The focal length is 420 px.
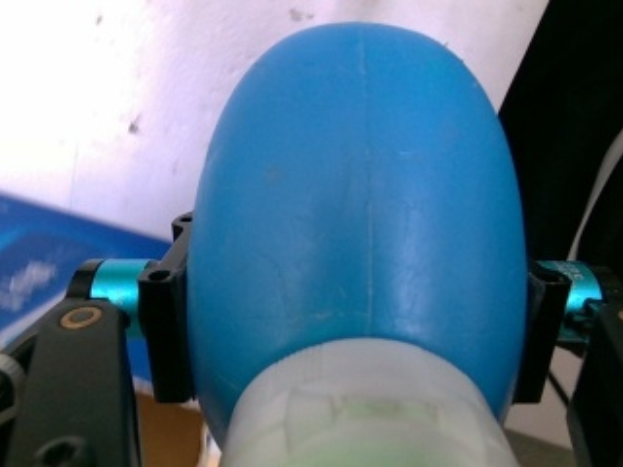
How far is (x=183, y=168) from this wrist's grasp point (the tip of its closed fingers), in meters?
0.24

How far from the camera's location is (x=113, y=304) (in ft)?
0.27

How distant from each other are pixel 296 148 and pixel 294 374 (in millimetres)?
37

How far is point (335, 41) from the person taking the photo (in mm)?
86

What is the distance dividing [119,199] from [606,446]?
33.8 cm

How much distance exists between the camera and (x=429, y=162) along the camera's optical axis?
0.241 ft

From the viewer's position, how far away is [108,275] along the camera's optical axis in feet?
0.28

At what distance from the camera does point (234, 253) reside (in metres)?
0.07

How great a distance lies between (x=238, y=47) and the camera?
11.71 inches

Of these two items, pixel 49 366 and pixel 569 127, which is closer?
pixel 49 366

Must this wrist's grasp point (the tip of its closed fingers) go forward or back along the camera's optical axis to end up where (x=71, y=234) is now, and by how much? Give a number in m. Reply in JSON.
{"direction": "forward", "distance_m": 0.193}

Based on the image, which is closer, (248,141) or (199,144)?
(248,141)

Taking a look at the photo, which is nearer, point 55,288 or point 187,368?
point 187,368

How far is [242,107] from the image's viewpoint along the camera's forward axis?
0.08 metres

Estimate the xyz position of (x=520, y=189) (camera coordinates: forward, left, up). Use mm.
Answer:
(401, -195, 41)

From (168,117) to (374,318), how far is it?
0.29 metres

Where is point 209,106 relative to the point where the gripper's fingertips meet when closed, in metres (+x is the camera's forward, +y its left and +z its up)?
(0.199, 0.082, 0.097)

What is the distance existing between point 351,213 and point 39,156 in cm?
33.6

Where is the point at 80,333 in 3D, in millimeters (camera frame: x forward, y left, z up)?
(68, 38, -17)

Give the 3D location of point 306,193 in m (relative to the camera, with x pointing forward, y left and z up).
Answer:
(0.071, 0.001, 0.007)

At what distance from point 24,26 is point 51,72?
3.3cm

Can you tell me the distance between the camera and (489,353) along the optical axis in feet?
0.23

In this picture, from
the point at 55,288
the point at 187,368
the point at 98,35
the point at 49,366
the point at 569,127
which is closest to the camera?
the point at 49,366

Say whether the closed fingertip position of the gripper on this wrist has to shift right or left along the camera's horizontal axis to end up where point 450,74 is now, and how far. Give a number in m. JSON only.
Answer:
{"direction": "right", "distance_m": 0.022}

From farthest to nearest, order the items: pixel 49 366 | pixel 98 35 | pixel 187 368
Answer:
1. pixel 98 35
2. pixel 187 368
3. pixel 49 366

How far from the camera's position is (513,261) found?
0.250 ft

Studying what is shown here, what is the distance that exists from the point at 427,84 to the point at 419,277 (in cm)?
3.8
